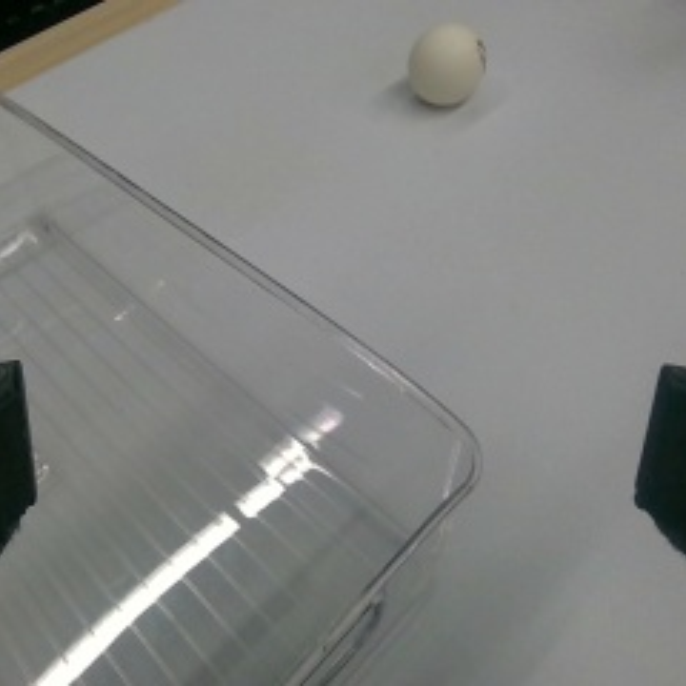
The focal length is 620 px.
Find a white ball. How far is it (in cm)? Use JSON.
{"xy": [447, 64], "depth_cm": 31.6}
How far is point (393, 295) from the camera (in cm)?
27.0
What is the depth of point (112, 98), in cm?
39.1
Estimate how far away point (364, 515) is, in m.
0.21
